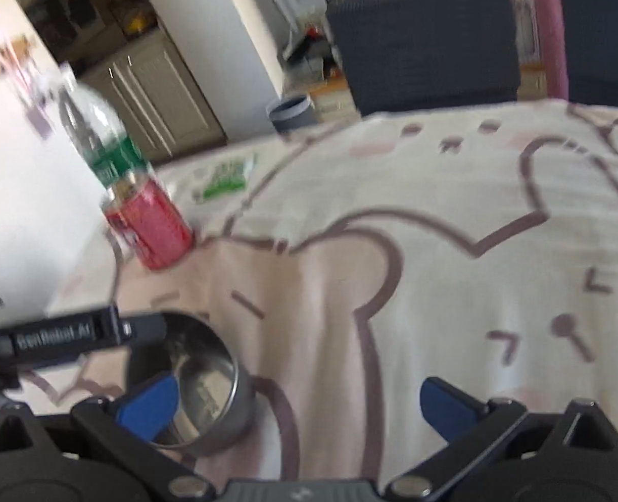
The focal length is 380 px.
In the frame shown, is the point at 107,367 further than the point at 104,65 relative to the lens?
No

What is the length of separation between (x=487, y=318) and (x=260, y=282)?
0.604 ft

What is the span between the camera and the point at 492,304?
23.1cm

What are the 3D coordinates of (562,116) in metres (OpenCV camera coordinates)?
(0.286, -0.162, 0.338)

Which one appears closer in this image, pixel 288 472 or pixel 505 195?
pixel 288 472

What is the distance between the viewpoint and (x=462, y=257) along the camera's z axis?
0.27m

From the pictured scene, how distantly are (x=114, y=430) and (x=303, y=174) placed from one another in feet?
1.21

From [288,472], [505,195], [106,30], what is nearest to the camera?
[288,472]

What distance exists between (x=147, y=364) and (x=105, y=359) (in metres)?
0.10

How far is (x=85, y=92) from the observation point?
1.126ft

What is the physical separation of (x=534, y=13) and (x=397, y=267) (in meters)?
1.85

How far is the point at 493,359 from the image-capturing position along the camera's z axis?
8.10 inches

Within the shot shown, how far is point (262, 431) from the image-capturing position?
0.734 feet

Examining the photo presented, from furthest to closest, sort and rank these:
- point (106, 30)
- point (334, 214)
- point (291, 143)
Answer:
1. point (106, 30)
2. point (291, 143)
3. point (334, 214)

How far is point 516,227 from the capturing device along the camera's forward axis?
26.7cm

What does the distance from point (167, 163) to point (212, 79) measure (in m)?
0.80

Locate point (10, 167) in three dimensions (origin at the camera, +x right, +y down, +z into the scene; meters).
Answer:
(-0.755, -0.239, 0.723)

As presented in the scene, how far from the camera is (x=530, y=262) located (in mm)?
241

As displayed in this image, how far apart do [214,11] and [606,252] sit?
204.5cm

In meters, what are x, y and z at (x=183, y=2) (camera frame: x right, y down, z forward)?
(-0.653, -1.361, 1.619)

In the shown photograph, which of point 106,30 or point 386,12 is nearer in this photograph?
point 386,12

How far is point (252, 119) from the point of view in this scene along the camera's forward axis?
7.132 feet

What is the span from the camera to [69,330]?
164 mm
